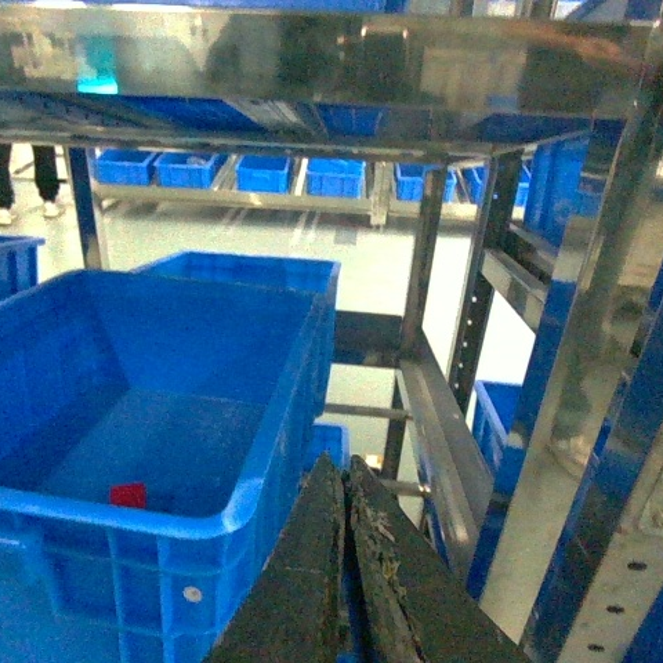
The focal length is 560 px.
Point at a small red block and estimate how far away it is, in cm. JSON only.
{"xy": [129, 493], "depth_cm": 50.9}
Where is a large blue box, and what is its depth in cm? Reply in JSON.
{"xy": [252, 456], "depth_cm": 33.1}
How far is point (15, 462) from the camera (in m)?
0.59
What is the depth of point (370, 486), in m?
0.09
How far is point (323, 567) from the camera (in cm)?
7.3
